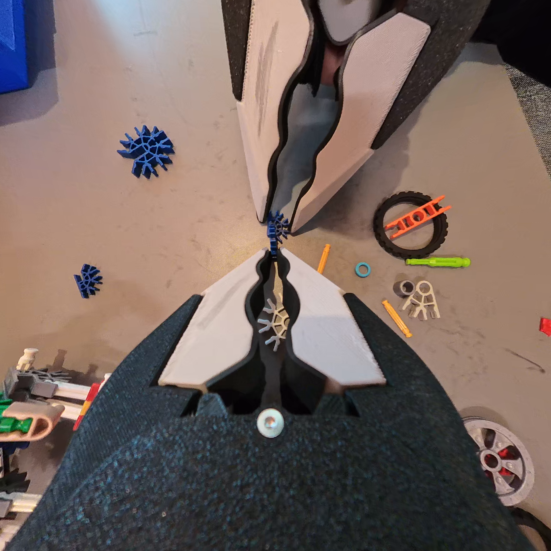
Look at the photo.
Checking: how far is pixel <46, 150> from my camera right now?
roughly 17.0 centimetres

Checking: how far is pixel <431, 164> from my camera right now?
roughly 16.1 centimetres

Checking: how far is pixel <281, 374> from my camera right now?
roughly 14.2 centimetres

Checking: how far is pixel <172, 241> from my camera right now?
roughly 15.7 centimetres

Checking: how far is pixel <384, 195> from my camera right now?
roughly 15.9 centimetres

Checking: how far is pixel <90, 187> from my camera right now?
roughly 16.5 centimetres

